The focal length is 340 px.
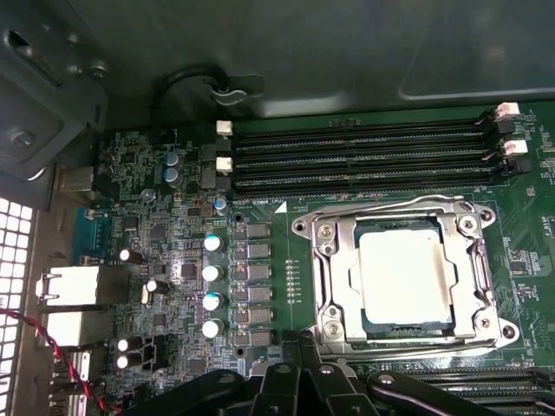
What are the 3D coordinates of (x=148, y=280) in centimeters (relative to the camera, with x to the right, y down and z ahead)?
(-6.7, 3.5, 17.6)

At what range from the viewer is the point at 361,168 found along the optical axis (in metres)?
0.18

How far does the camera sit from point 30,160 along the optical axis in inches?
5.19

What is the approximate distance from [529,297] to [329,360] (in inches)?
3.96

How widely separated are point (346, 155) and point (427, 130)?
0.05 metres

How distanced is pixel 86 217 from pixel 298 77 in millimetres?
131

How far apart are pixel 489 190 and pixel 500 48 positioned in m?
0.07

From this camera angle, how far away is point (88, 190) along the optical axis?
0.538 ft

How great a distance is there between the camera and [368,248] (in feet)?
0.54

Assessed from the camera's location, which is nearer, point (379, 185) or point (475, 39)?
point (475, 39)

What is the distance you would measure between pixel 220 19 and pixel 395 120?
4.21 inches

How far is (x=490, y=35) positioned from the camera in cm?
14.2

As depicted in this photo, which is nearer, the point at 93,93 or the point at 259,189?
the point at 93,93

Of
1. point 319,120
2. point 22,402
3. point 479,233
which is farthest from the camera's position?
point 319,120

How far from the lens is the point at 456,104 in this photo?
0.19m

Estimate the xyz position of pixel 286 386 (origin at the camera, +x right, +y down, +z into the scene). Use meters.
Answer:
(0.002, 0.049, 0.097)

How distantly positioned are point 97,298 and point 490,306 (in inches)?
6.98

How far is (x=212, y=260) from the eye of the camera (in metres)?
0.18

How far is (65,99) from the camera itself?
0.434ft

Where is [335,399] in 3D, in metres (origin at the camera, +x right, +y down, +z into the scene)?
(0.015, 0.049, 0.089)

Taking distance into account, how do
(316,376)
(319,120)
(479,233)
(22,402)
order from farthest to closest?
1. (319,120)
2. (479,233)
3. (22,402)
4. (316,376)

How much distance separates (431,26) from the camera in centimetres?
13.6
